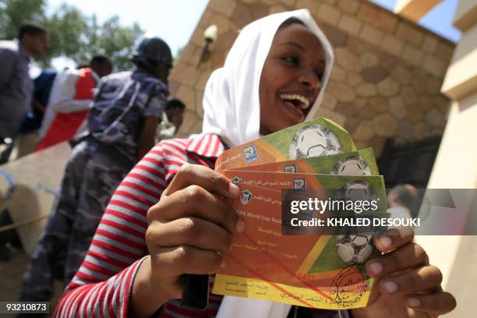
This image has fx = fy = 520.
- Give me the range from the camera to the man wearing cap at (102,163). A rough figure will do.
- 2.6 meters.
